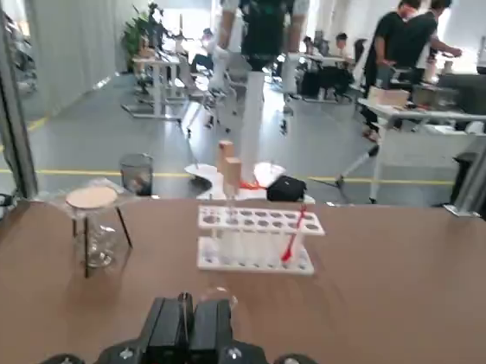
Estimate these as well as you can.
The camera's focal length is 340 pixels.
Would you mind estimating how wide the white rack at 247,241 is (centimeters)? 11.8
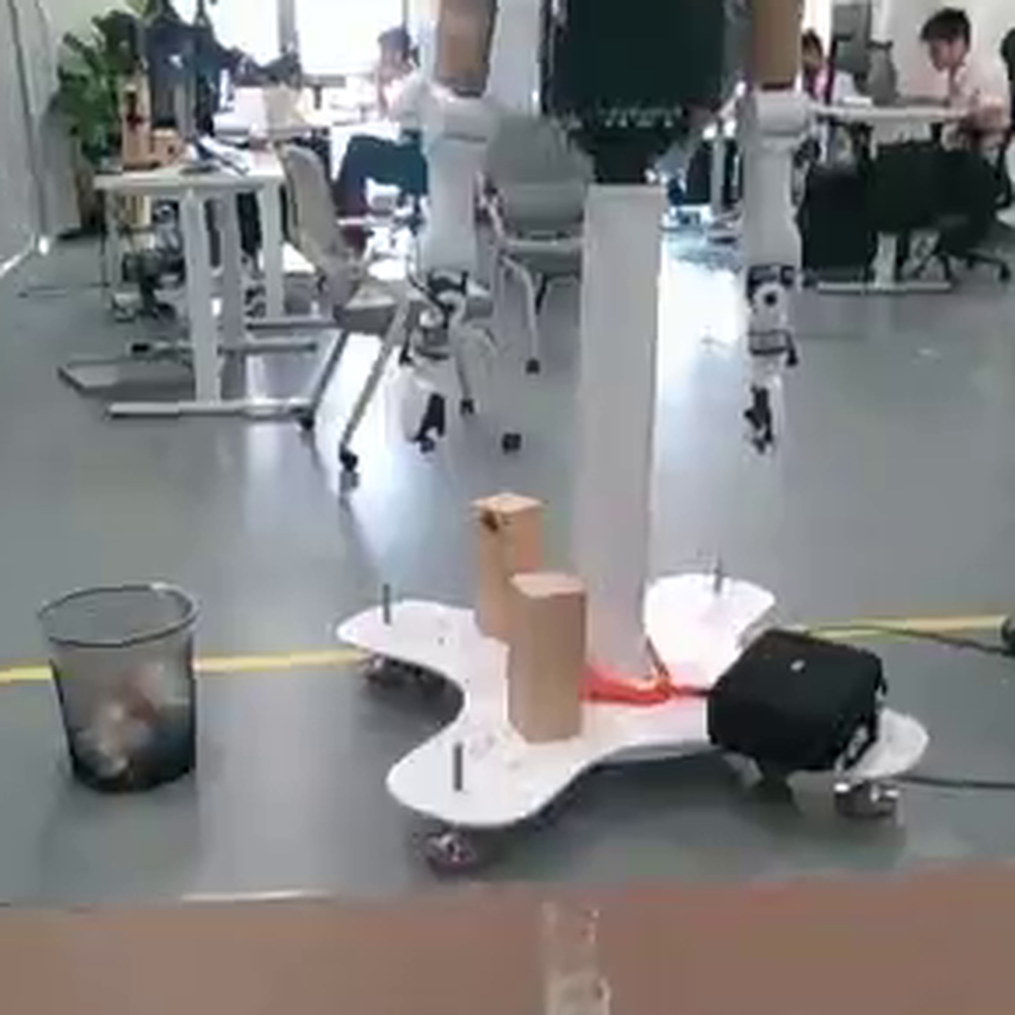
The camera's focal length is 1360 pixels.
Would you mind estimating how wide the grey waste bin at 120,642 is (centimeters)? 21.8
